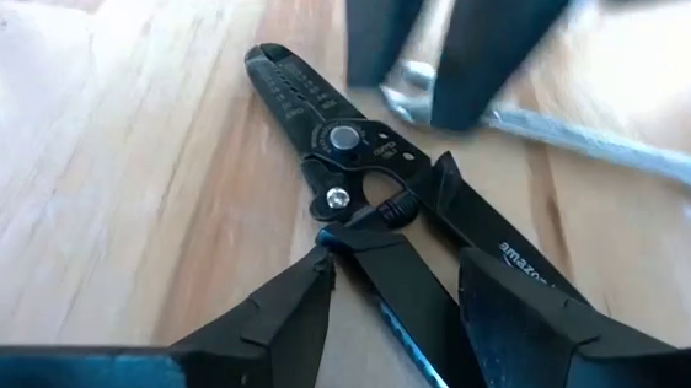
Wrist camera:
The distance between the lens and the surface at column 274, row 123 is 12.6 centimeters.
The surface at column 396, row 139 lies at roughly 11.8 centimeters from the camera.
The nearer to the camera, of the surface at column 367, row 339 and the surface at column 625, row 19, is the surface at column 367, row 339.
